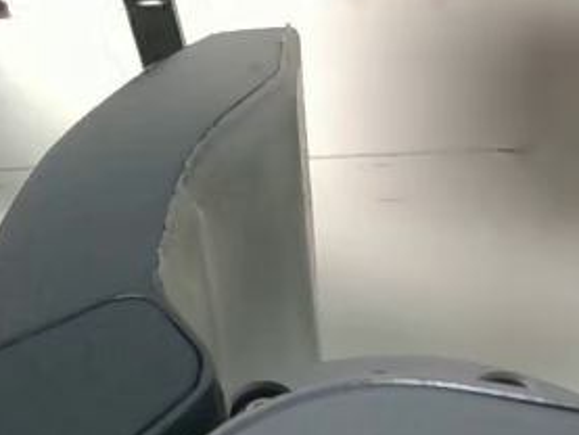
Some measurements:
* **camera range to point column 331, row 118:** 303 mm
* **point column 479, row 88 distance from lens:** 283 mm
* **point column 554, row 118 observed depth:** 284 mm
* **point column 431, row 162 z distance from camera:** 305 mm
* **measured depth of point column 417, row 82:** 287 mm
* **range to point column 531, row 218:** 310 mm
